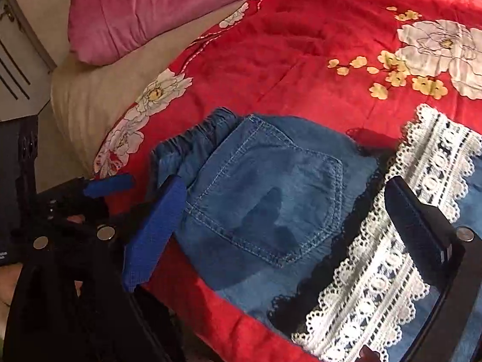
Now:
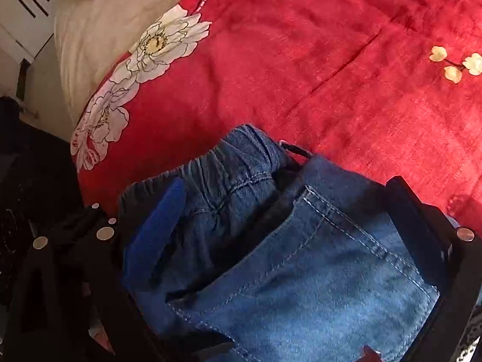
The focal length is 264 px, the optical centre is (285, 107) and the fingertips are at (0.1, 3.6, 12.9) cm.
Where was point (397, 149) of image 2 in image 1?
[310, 114]
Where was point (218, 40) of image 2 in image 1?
[199, 85]
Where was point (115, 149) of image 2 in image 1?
[134, 157]
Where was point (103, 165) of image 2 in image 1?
[125, 169]
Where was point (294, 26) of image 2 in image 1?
[245, 69]
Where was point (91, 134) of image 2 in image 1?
[114, 151]
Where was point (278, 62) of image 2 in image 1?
[237, 89]
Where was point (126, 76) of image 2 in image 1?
[136, 115]
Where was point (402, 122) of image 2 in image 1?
[312, 101]
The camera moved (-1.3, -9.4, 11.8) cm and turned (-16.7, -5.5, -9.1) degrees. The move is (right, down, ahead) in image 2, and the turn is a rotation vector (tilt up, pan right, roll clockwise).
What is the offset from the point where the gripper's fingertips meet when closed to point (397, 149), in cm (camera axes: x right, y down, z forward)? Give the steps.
In image 1: (310, 114)
Lens distortion: small
Corrected for the turn = (310, 114) rotated by (16.7, 5.5, 9.1) degrees = (342, 41)
Shift in y = 41 - 149 = -108 px
Pixels from centre = 41 - 107 = -66 px
Depth = (focal length * move down - pixels from centre * move ahead) / shift = (264 * (-9.4) - (-66) * 11.8) / (-108) = (-2481.6 - (-778.8)) / (-108) = -1702.8 / (-108) = 15.8 cm
Right of the camera ~ 7.2 cm
Down from the camera ~ 2.7 cm
Offset = (right, down, depth) - fingertips = (7.2, 2.7, 15.8) - (0.1, 3.6, 12.9) = (7.1, -0.9, 2.9) cm
Would the fingertips close on that exact spot? no
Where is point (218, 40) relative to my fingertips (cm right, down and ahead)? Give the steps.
In image 1: (199, 85)
Lens distortion: small
Corrected for the turn = (199, 85) rotated by (16.7, 5.5, 9.1) degrees = (232, -7)
Shift in y = -7 - 40 = -47 px
Pixels from centre = -7 - 107 = -114 px
Depth = (focal length * move down - pixels from centre * move ahead) / shift = (264 * (-9.4) - (-114) * 11.8) / (-47) = (-2481.6 - (-1345.2)) / (-47) = -1136.4 / (-47) = 24.2 cm
Right of the camera ~ -6.4 cm
Down from the camera ~ -6.4 cm
Offset = (right, down, depth) - fingertips = (-6.4, -6.4, 24.2) - (0.1, 3.6, 12.9) = (-6.5, -10.0, 11.3) cm
Would the fingertips close on that exact spot? no
